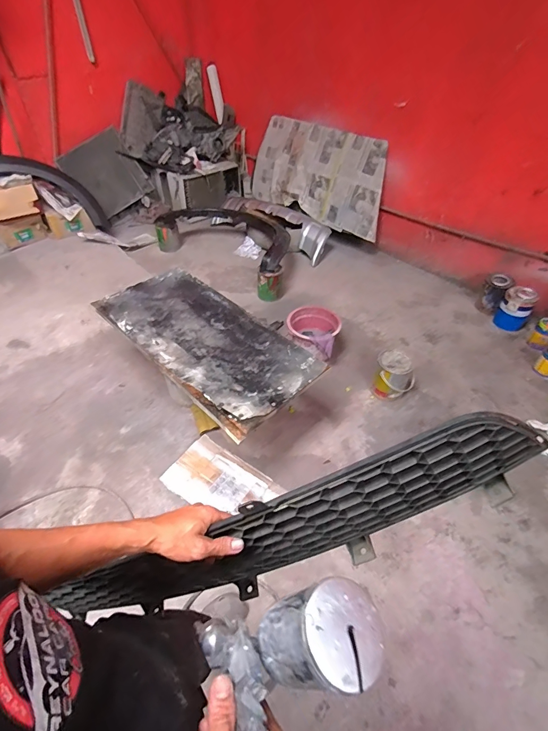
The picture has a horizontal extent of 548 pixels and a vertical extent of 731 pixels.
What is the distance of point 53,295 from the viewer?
88.10 inches

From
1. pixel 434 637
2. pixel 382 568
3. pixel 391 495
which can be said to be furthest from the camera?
pixel 382 568

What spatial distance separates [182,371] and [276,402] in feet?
1.222

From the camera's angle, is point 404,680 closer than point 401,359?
Yes

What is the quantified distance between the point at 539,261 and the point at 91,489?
2.459 metres

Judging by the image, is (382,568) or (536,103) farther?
(536,103)

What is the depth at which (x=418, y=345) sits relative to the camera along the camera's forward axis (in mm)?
2093

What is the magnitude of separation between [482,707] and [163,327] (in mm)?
1619

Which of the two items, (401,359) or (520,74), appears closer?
(401,359)

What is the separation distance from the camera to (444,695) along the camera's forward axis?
3.488ft

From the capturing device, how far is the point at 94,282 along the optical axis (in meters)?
2.346

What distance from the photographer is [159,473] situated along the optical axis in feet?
4.967

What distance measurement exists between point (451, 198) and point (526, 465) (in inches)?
63.71

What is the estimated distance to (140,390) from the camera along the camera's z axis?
5.895 feet

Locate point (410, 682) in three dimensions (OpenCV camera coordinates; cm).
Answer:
(39.4, 91.4, 107.5)

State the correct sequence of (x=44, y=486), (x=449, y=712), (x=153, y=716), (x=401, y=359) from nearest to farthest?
(x=153, y=716), (x=449, y=712), (x=44, y=486), (x=401, y=359)

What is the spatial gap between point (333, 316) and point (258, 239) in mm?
1145

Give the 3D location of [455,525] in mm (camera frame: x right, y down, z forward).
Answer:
(676, 595, 1391)

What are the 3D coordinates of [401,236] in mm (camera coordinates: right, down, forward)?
(876, -883, 2558)

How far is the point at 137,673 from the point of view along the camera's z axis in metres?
0.306

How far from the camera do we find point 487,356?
201.0 centimetres

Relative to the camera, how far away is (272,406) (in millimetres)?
1301

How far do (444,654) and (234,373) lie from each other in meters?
1.108
